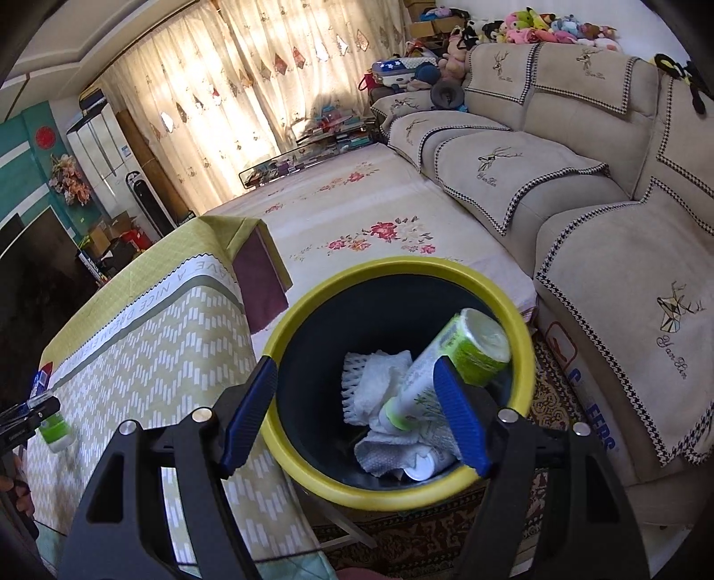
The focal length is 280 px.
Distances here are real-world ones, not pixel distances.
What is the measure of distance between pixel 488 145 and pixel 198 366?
3.693ft

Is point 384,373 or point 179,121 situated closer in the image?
point 384,373

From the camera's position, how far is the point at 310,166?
6.996ft

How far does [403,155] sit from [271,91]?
1524 millimetres

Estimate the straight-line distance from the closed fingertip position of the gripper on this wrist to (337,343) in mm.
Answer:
180

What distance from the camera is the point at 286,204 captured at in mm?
1690

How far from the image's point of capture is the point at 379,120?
6.350 ft

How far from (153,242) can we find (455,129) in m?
2.541

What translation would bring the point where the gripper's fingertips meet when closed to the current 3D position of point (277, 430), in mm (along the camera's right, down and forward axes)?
(-62, 72, 60)

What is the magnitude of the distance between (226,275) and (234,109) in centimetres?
259.6

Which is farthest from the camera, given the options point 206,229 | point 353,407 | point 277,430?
point 206,229

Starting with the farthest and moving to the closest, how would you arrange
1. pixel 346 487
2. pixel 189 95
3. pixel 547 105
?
pixel 189 95
pixel 547 105
pixel 346 487

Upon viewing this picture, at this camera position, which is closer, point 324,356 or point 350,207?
point 324,356

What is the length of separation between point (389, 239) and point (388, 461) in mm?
932

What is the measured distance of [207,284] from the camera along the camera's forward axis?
0.934 ft

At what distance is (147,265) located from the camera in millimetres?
353

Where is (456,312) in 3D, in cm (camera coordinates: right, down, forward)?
(10.3, 2.1, 26.5)

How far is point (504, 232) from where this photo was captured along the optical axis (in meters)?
0.737

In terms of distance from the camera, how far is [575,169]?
0.623 m

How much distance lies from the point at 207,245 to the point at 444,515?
2.768 ft

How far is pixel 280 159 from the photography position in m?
2.188

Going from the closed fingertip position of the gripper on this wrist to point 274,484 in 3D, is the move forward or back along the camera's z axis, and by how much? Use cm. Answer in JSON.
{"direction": "forward", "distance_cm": 2.9}

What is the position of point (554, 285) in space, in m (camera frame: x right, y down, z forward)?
(0.500, -0.017, 0.555)

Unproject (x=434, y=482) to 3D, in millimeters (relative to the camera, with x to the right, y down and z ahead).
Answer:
(50, 119, 135)

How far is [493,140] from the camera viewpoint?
35.19 inches

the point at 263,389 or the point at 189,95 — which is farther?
the point at 189,95

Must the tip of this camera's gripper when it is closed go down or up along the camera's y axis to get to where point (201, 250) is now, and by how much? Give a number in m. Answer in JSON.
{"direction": "up", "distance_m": 0.094}
